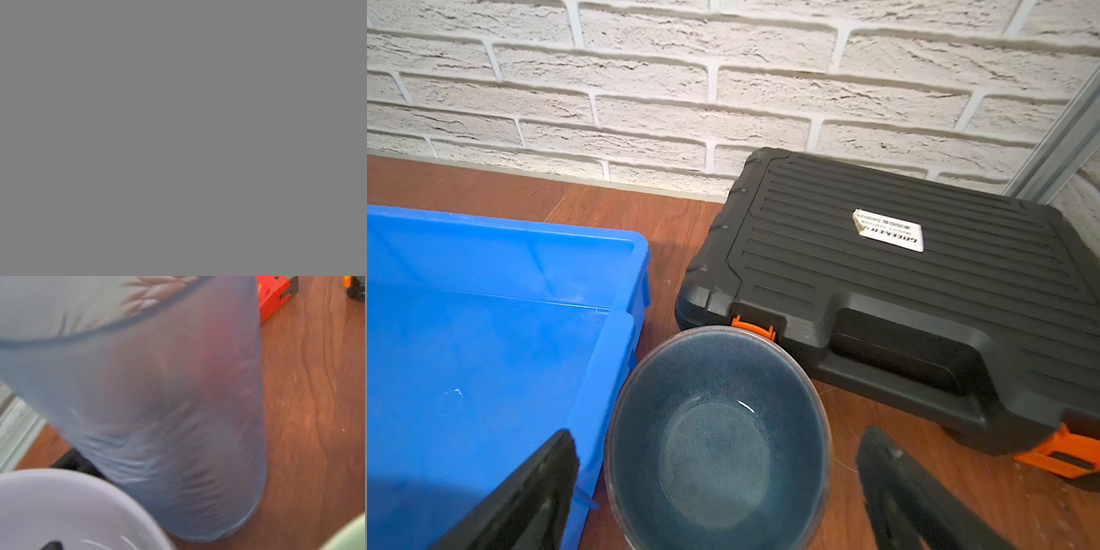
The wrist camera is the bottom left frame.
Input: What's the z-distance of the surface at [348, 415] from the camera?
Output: around 7.4 inches
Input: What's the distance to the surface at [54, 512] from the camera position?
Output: around 6.3 inches
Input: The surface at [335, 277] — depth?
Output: around 10.0 inches
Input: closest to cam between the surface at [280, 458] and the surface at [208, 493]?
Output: the surface at [208, 493]
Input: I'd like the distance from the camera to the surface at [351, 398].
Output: around 7.6 inches
